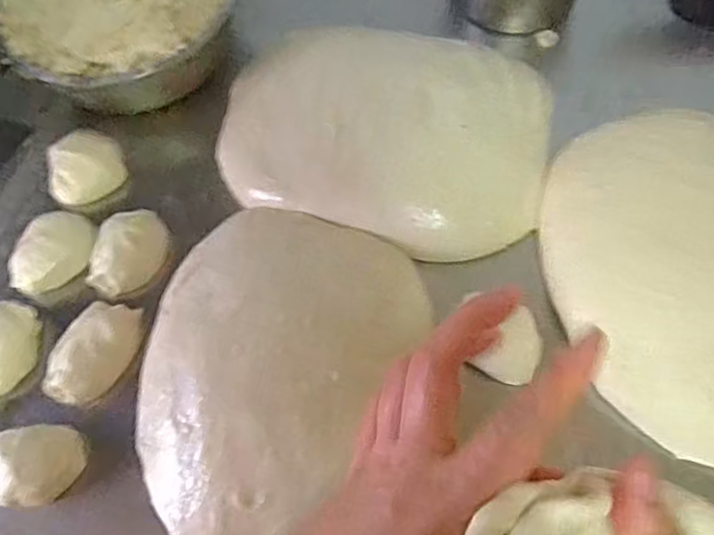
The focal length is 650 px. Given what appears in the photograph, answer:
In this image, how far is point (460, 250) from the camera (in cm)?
59.8

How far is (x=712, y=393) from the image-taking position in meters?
0.524

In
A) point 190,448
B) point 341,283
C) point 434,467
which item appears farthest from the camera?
point 341,283

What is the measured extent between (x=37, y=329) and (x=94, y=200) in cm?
14.3

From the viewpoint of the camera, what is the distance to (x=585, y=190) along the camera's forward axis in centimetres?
58.9

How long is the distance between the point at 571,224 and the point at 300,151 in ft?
0.850

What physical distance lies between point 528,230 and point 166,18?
0.399 m

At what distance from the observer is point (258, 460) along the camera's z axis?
19.19 inches

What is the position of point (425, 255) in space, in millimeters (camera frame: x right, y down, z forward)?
(63, -11, 596)

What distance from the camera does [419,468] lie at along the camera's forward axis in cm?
23.6

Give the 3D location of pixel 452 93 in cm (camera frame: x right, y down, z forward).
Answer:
(9.1, -16.6, 62.2)

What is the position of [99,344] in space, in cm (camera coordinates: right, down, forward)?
(-22.1, 6.6, 55.7)

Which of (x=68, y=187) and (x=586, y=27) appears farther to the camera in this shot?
(x=586, y=27)

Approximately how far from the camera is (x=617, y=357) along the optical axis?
0.554m

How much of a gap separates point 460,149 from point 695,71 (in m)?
0.386

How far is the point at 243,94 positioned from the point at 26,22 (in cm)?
21.5

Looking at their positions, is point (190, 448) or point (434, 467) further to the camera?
point (190, 448)

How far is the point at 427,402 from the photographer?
242 millimetres

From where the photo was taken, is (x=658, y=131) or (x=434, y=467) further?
(x=658, y=131)

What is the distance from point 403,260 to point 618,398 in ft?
0.715

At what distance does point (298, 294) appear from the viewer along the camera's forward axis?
0.535 metres

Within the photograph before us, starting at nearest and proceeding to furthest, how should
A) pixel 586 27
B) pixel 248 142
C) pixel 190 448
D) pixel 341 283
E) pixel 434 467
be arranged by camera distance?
1. pixel 434 467
2. pixel 190 448
3. pixel 341 283
4. pixel 248 142
5. pixel 586 27

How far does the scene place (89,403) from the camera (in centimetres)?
55.8
